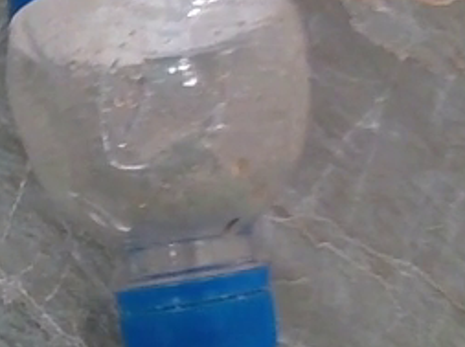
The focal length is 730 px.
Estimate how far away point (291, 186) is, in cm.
18.3
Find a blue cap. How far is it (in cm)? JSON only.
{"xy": [206, 324], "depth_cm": 12.8}
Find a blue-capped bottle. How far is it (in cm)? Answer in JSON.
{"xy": [157, 44], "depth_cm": 12.4}
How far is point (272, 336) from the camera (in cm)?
13.6
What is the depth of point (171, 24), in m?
0.125
